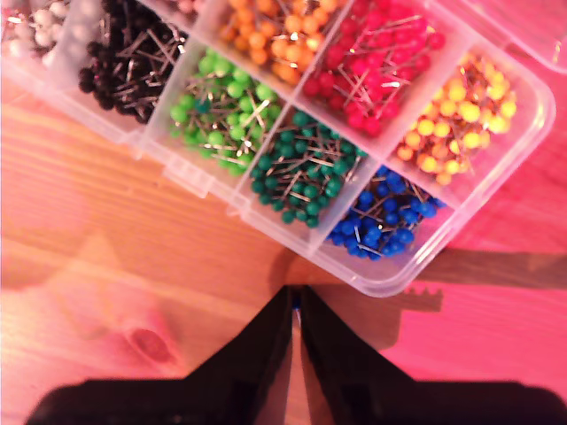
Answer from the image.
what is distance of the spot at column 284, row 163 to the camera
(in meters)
It's 0.108 meters away.
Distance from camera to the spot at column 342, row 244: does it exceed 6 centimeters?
Yes.
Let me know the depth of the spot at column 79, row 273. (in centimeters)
It's roughly 13.7 centimeters from the lens.
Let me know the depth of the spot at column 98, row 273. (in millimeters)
The depth is 136 millimeters.
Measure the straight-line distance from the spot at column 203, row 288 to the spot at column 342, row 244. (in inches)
I'd say 2.0 inches.
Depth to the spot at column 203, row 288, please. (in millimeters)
I'd say 134 millimeters.
